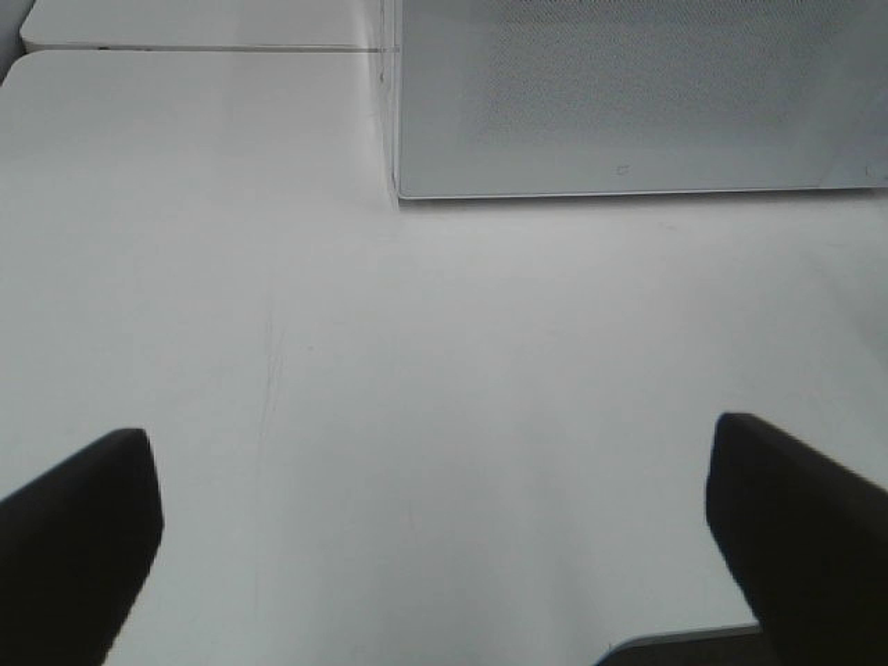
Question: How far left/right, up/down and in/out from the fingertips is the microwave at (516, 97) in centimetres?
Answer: 6.0 cm right / 3.5 cm up / 41.4 cm forward

